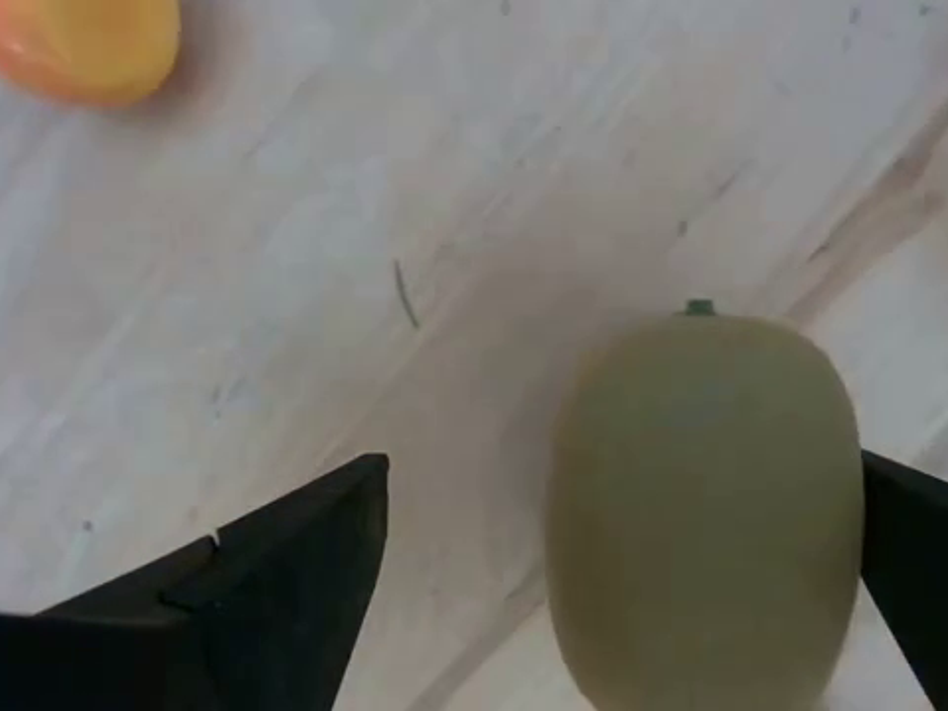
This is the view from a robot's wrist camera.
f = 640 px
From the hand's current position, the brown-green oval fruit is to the right.
